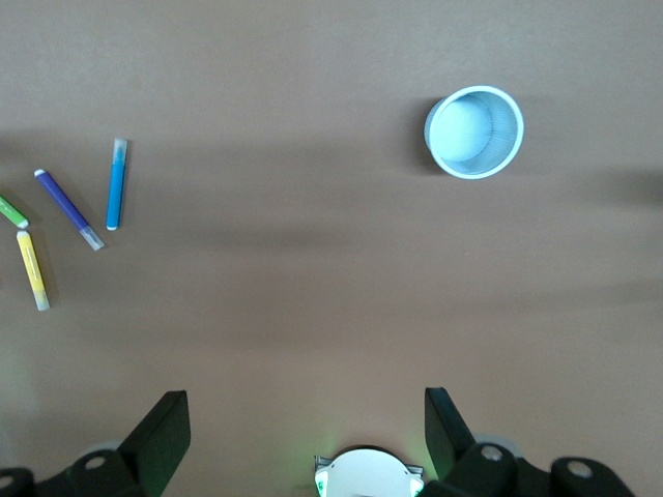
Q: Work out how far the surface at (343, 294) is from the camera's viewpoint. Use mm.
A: 580 mm
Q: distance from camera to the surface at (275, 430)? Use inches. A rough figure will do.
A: 27 in
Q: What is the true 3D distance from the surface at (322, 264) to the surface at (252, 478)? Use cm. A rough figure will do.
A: 46 cm
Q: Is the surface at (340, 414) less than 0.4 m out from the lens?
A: no
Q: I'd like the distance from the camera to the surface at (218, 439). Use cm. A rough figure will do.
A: 71 cm
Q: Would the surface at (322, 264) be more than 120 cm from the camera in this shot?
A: no
